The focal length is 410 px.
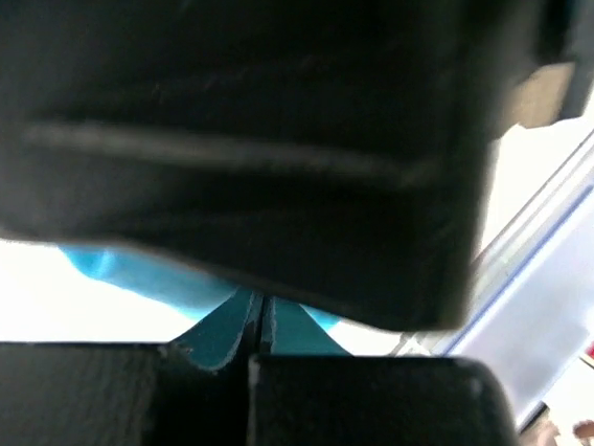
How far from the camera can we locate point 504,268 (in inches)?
14.10

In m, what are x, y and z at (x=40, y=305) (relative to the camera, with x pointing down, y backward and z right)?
(0.030, -0.147, -0.095)

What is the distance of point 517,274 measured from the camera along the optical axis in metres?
0.377

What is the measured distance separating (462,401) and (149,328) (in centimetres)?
17.0

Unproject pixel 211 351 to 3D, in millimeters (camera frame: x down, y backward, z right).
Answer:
(23, -73, -15)

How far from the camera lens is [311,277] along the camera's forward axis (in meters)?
0.051

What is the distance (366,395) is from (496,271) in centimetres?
36.2

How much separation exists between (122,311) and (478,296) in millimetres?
301

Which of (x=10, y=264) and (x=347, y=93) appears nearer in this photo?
(x=347, y=93)

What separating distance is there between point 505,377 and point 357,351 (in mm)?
340

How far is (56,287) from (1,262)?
0.021 metres

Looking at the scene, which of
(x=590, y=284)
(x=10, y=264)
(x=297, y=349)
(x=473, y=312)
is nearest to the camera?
(x=297, y=349)

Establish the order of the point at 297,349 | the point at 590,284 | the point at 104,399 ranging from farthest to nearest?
the point at 590,284 → the point at 297,349 → the point at 104,399

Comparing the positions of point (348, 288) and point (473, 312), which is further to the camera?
point (473, 312)

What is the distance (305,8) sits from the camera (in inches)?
1.37

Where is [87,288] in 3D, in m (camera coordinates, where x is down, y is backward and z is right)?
(0.025, -0.154, -0.081)

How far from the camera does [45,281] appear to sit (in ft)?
0.471

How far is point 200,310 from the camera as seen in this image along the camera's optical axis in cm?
13.2

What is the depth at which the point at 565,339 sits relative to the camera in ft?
1.977

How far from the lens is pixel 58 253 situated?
14.2 cm

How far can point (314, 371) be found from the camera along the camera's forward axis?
0.033 meters

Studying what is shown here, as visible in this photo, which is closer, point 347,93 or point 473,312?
point 347,93
